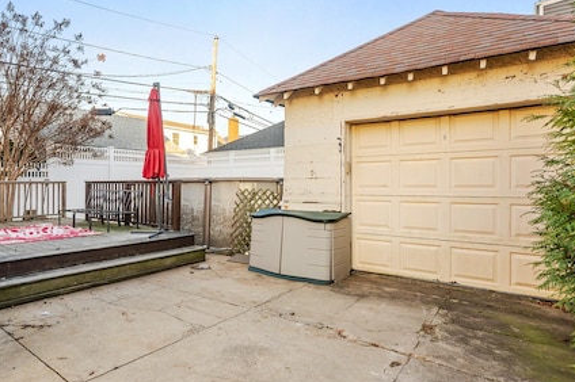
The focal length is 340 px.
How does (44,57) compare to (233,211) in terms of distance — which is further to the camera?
(44,57)

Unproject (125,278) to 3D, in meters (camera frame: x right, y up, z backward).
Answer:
(-2.29, -1.22, -4.43)

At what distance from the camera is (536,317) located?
13.1ft

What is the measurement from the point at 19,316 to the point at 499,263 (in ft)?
18.6

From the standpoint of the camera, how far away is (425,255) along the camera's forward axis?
524 cm

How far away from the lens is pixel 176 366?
2.34 meters

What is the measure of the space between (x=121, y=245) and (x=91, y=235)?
60.0 inches

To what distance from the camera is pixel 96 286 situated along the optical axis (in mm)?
4057

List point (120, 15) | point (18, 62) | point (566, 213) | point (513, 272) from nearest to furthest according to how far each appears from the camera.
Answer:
point (566, 213), point (513, 272), point (18, 62), point (120, 15)

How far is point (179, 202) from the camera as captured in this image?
250 inches

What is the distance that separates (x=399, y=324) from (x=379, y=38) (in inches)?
192

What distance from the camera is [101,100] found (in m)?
10.4

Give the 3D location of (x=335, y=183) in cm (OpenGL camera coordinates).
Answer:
(72, 12, -563)

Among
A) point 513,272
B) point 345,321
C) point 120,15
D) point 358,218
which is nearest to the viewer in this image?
point 345,321

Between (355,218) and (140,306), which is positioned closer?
(140,306)

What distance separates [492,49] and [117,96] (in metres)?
15.1

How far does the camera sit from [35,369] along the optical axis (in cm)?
213

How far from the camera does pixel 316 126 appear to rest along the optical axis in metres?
5.82

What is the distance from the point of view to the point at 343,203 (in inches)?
219

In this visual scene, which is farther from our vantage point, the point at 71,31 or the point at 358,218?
the point at 71,31

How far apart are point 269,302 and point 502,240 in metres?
3.15

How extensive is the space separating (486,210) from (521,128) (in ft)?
3.68

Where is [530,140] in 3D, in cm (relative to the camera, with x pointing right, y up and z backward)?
(297, 64, -474)
